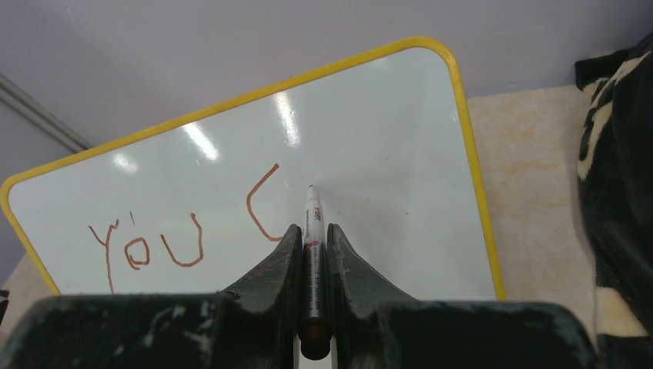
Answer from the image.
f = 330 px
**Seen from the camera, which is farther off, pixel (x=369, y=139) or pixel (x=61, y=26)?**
Probably pixel (x=61, y=26).

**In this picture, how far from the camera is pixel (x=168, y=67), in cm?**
Roughly 53.7 cm.

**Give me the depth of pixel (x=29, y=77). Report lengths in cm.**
59.9 cm or so.

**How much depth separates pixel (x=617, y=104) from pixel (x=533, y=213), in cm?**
I'd say 4.7 cm.

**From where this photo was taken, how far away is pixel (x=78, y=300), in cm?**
It's roughly 3.4 cm from the lens.

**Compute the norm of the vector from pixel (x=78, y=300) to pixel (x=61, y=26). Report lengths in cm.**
Estimated: 65.1 cm.

